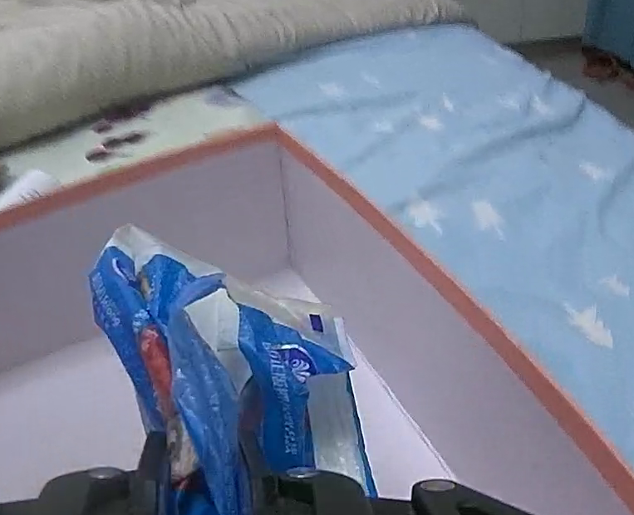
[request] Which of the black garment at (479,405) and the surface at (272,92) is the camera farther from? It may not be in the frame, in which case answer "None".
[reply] None
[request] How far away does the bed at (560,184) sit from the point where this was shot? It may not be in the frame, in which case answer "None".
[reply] ~53.3 centimeters.
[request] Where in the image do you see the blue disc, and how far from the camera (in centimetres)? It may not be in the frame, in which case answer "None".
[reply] None
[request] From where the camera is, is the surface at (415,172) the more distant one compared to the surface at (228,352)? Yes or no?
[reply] Yes.
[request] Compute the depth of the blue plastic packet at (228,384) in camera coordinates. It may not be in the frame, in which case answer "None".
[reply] ~12.6 centimeters.
